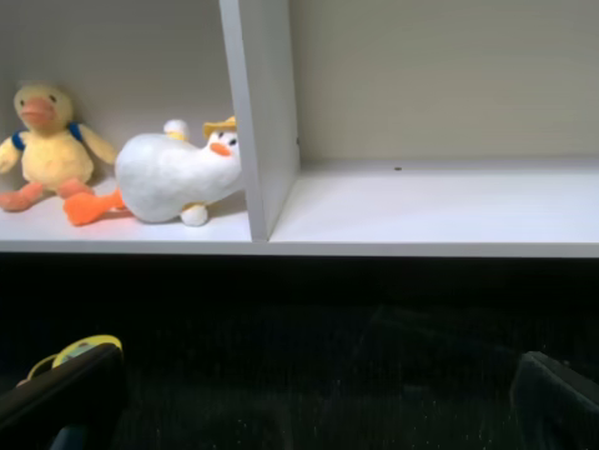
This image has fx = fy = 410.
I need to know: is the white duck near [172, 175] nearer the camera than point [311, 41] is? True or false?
True
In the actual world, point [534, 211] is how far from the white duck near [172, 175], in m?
0.300 m
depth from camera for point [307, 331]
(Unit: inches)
13.9 in
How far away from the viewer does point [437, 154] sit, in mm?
443 mm
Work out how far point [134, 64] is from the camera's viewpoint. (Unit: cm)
43.0 cm
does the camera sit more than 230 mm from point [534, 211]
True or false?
True
